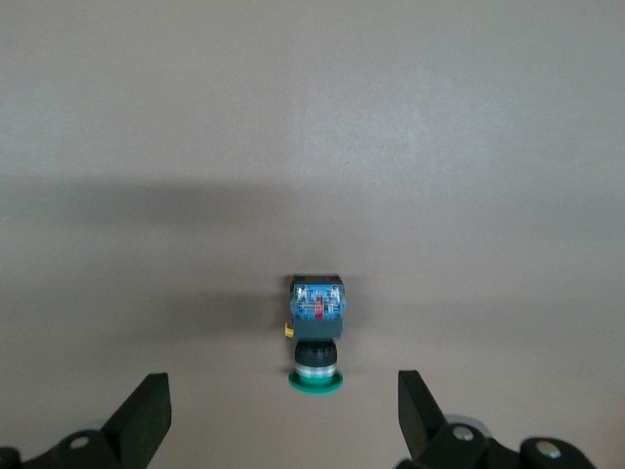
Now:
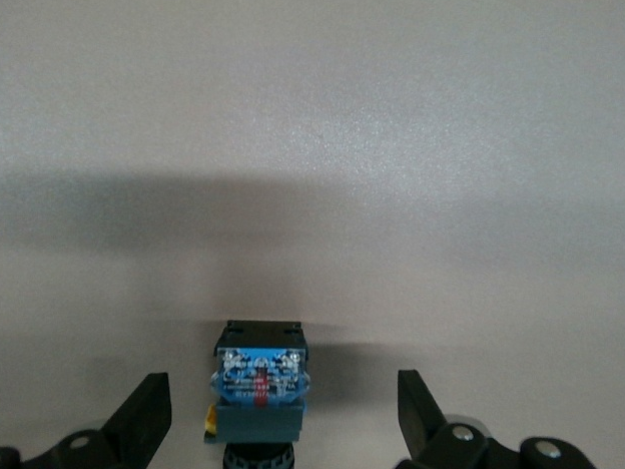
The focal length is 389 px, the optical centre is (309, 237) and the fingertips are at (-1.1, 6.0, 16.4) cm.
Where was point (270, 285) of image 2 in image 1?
[322, 252]
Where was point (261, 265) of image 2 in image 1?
[316, 240]
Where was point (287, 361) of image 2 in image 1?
[333, 292]
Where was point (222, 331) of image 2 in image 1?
[293, 278]
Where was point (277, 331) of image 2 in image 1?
[326, 278]
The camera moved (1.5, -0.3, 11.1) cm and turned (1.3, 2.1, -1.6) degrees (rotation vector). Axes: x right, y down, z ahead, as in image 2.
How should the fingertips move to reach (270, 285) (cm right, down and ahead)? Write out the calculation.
Match in image 1: (322, 252)
Lens distortion: small
With the camera's turn undone = (322, 252) rotated by (-1.3, -2.1, 1.6) degrees = (307, 261)
Parallax in x = 307 - 270 = 37 px
Pixels from centre = 307 - 309 = -2 px
Depth = (focal length * move right - pixels from centre * move ahead) / parallax = (389 * 1.5 - (-2) * 11.1) / 37 = (583.5 - (-22.2)) / 37 = 605.7 / 37 = 16.4 cm
Right of the camera = (x - centre x) * depth / focal length = (270 - 309) * 16.4 / 389 = -1.6 cm
Down from the camera = (y - centre y) * depth / focal length = (285 - 237) * 16.4 / 389 = 2.0 cm
From the fingertips = (right, down, depth) - fingertips = (-1.6, 2.0, 16.4) - (-1.1, 6.0, 16.4) = (-0.5, -4.0, 0.0) cm
If I closed now, would that point be between the fingertips? no
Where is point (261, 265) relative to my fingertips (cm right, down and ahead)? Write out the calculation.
Match in image 1: (316, 240)
Lens distortion: small
With the camera's turn undone = (316, 240) rotated by (-1.3, -2.1, 1.6) degrees = (302, 249)
Parallax in x = 302 - 261 = 41 px
Pixels from centre = 302 - 309 = -7 px
Depth = (focal length * move right - pixels from centre * move ahead) / parallax = (389 * 1.5 - (-7) * 11.1) / 41 = (583.5 - (-77.7)) / 41 = 661.2 / 41 = 16.1 cm
Right of the camera = (x - centre x) * depth / focal length = (261 - 309) * 16.1 / 389 = -2.0 cm
Down from the camera = (y - centre y) * depth / focal length = (265 - 237) * 16.1 / 389 = 1.2 cm
From the fingertips = (right, down, depth) - fingertips = (-2.0, 1.2, 16.1) - (-1.1, 6.0, 16.4) = (-0.9, -4.8, -0.3) cm
If I closed now, would that point be between the fingertips? no
